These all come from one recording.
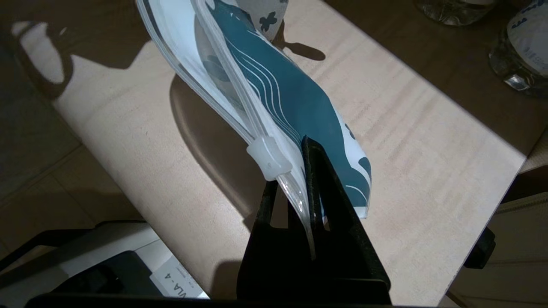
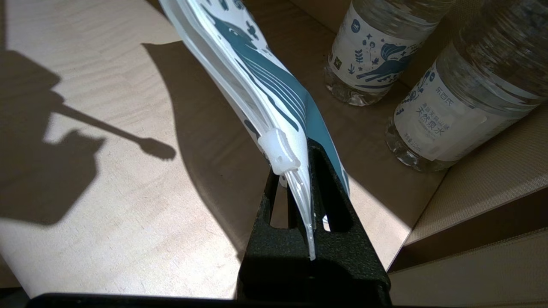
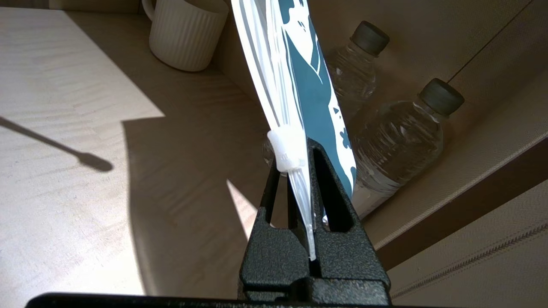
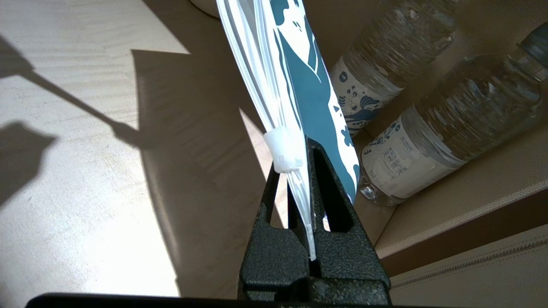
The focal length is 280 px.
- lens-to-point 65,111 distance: 7.8 inches.
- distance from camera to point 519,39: 9.5 inches.
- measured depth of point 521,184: 6.1 inches.
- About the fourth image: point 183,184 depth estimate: 8.3 inches.
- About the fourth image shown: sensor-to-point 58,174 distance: 6.9 inches.
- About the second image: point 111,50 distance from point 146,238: 7.1 inches.
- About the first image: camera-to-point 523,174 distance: 7.3 inches.
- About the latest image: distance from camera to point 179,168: 8.5 inches.
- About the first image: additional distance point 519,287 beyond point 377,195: 17.6 inches.
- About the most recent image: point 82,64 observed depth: 9.0 inches.
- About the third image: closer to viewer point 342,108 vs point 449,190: Point 449,190.
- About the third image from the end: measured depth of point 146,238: 6.9 inches.
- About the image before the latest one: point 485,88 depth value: 10.5 inches.
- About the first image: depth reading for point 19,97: 40.1 inches.
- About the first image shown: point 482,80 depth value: 8.6 inches.
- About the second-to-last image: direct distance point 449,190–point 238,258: 7.2 inches.
